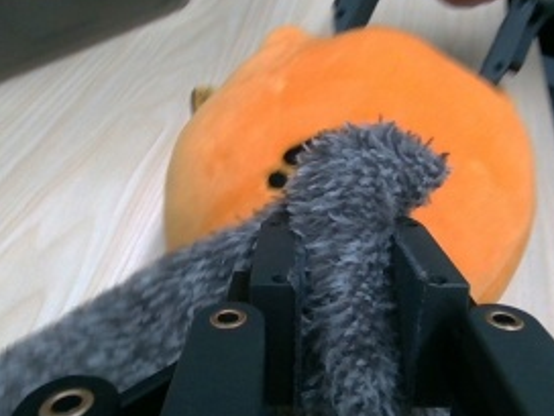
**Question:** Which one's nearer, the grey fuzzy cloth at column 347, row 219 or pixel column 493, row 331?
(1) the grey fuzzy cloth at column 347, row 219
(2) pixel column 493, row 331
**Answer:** (2)

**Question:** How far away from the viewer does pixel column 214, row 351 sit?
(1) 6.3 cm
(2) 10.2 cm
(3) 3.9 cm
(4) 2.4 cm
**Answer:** (1)

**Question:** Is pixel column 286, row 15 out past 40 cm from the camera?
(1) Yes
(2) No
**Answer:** (2)

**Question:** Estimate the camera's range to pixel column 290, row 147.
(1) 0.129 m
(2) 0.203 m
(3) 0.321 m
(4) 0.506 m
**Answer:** (1)

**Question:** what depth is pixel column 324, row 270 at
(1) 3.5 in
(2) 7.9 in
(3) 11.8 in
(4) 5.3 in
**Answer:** (1)

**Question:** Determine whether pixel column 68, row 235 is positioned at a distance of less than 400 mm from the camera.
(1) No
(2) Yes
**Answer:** (2)

